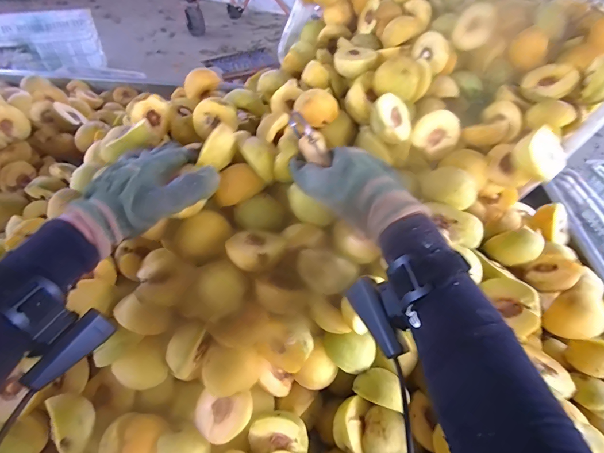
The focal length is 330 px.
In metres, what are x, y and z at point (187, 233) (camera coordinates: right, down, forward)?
(-0.119, 0.007, 0.344)

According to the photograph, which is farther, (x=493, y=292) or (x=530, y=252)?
(x=530, y=252)

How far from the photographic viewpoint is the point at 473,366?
0.206m

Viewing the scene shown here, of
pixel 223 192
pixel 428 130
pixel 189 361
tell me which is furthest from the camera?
pixel 428 130

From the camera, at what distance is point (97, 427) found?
35.4 centimetres

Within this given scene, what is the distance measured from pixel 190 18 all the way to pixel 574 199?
2245 mm

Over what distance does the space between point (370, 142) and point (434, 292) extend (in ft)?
0.835

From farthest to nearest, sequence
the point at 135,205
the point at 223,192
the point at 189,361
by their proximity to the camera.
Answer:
the point at 223,192 > the point at 189,361 > the point at 135,205

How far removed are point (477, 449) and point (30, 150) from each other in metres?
0.710

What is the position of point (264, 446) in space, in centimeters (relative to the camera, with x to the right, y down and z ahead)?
(-3.9, 22.5, 34.3)

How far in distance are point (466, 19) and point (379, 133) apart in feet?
0.793

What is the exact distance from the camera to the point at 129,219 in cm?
30.7

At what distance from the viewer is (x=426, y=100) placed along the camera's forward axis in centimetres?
49.5

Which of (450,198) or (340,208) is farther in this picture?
(450,198)

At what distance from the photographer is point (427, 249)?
25.3 centimetres

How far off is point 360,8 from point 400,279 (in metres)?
0.539

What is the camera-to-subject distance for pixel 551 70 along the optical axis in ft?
1.507

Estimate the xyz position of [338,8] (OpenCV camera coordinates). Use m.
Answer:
(0.065, -0.394, 0.604)

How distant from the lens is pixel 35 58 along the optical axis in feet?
5.165

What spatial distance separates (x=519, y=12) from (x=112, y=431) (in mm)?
732

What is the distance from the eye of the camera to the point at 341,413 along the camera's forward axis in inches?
14.13

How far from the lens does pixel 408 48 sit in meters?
0.509
